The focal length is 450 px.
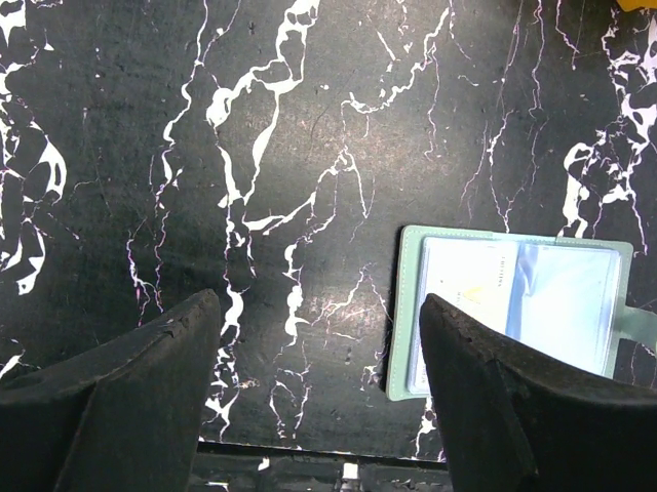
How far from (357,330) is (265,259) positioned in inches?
2.70

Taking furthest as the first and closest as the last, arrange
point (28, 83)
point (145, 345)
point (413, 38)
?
point (413, 38)
point (28, 83)
point (145, 345)

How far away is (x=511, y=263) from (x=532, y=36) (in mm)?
135

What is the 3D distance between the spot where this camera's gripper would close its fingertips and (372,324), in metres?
0.119

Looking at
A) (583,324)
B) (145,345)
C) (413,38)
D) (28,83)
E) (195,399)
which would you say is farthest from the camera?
(583,324)

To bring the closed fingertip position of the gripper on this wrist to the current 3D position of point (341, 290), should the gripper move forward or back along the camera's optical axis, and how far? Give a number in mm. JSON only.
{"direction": "forward", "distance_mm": 107}

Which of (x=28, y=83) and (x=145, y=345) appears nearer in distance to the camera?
(x=145, y=345)

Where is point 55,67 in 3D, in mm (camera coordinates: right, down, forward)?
(-134, -88, 215)

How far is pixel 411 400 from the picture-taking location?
0.272 meters

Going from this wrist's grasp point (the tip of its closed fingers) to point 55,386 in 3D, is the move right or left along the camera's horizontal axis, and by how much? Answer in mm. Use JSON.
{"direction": "left", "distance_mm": 41}

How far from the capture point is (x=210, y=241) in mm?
239

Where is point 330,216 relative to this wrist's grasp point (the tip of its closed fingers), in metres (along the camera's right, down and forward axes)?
(0.005, -0.035, 0.101)

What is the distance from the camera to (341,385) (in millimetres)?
262

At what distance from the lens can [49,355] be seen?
0.752 ft

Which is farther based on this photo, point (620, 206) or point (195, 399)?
point (620, 206)

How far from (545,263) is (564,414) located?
23.3 cm

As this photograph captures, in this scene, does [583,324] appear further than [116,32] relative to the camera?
Yes

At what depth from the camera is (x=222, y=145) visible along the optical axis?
234 mm

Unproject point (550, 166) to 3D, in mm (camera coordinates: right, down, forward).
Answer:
(137, -49, 273)

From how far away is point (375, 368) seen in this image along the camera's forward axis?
265 mm

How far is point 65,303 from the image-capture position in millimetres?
228

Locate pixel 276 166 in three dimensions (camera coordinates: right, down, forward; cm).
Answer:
(-2.8, -4.3, 24.1)

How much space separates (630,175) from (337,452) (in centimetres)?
25.5

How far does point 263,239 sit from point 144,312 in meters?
0.075

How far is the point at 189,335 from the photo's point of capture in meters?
0.117

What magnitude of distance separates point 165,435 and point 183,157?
16.3cm

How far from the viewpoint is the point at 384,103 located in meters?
0.248
